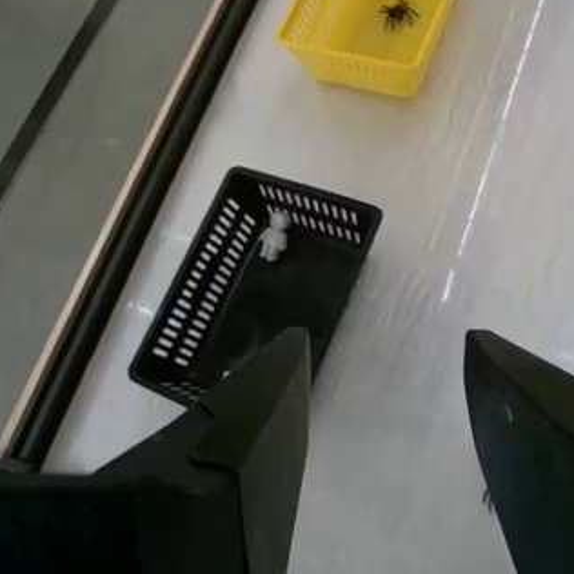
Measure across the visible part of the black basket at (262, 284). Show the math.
Physical size ≈ 11.1 cm
Opposite edges: (182, 262), (334, 331)
Size in pixels = sqrt((334 - 182)^2 + (331 - 262)^2) = 167 px
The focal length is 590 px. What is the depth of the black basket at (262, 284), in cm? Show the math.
Depth = focal length * physical size / size in pixels = 590 * 11.1 / 167 = 39.2 cm
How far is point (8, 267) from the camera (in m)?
1.59
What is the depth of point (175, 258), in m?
0.45
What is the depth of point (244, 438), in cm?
6.6
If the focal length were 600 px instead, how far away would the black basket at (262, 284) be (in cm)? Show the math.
Depth = focal length * physical size / size in pixels = 600 * 11.1 / 167 = 39.9 cm
